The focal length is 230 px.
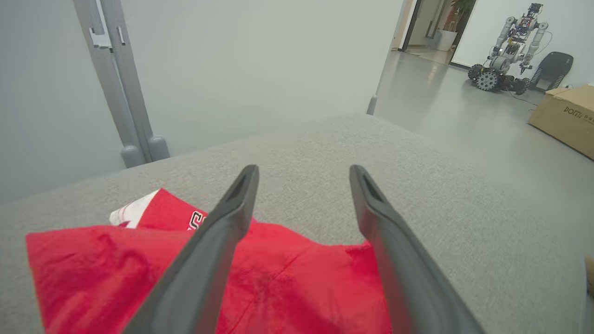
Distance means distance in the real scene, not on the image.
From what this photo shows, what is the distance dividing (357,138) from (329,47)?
504 mm

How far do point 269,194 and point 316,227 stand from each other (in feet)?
0.23

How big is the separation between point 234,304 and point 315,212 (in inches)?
5.64

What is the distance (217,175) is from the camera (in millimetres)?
306

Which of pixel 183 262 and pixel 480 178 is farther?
pixel 480 178

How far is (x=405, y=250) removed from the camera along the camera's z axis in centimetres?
6.7

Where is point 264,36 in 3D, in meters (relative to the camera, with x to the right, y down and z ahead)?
(-0.091, -0.367, 0.625)

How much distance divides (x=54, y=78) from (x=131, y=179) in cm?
33.0

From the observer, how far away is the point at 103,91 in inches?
18.42

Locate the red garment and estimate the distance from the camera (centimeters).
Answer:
(297, 283), 15.4 centimeters

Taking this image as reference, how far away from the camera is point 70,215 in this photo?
0.23m

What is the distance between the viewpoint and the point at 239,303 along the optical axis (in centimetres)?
14.2

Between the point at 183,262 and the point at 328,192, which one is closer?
the point at 183,262

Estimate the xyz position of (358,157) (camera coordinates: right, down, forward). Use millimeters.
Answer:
(103, -16, 381)

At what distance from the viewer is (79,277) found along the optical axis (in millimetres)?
128

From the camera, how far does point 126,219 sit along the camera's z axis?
0.21 m

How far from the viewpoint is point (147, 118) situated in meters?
0.56

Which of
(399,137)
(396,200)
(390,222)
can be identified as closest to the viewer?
(390,222)

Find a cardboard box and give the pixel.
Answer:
(564, 118)
